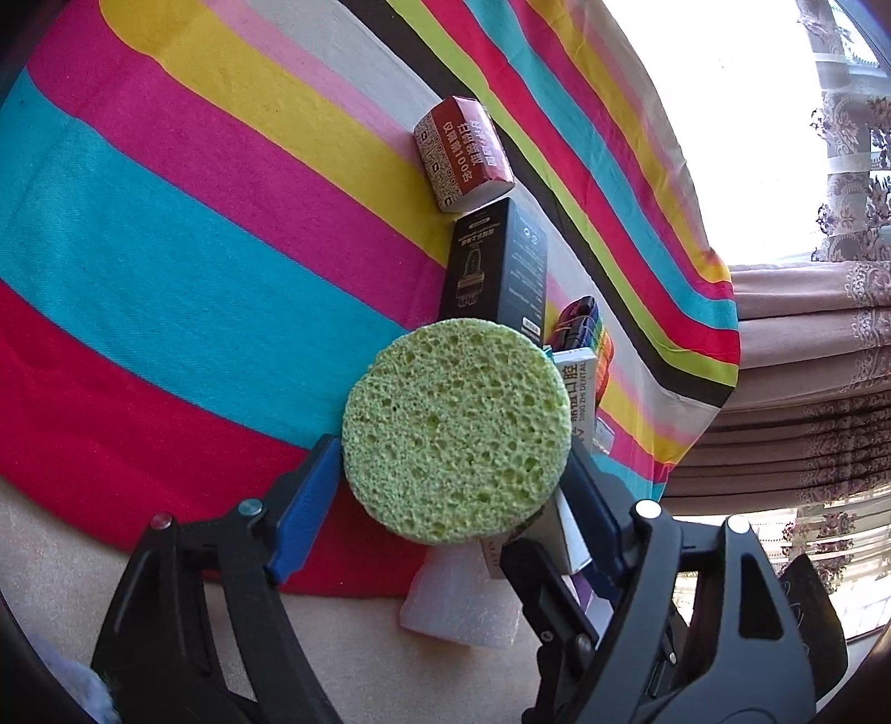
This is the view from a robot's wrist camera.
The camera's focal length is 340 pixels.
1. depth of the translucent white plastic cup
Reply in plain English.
That's 10.9 centimeters.
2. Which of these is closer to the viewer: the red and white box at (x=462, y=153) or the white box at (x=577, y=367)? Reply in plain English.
The red and white box is nearer.
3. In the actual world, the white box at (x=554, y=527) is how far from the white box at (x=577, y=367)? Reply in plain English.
Roughly 10.8 centimeters in a straight line.
